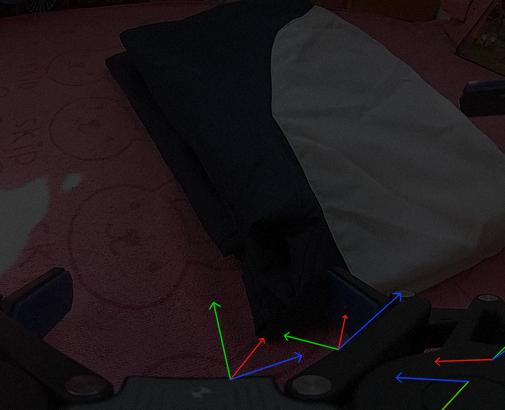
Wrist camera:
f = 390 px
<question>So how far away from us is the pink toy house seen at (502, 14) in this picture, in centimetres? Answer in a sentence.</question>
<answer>That's 50.8 cm.</answer>
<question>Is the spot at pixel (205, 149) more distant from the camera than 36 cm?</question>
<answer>no</answer>
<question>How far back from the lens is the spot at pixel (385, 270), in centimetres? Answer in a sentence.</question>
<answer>It's about 16.9 cm away.</answer>
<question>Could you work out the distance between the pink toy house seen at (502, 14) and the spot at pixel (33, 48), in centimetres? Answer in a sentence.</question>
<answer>The distance is about 70.7 cm.</answer>
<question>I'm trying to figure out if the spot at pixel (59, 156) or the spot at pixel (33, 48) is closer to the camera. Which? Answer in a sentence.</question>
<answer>The spot at pixel (59, 156) sits closer.</answer>
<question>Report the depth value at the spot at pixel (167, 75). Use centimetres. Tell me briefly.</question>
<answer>Depth: 22.1 cm.</answer>
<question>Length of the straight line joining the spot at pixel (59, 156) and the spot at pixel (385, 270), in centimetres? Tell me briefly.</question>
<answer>About 19.2 cm.</answer>
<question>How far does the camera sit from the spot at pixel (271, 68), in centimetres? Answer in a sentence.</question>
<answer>It's 23.4 cm away.</answer>
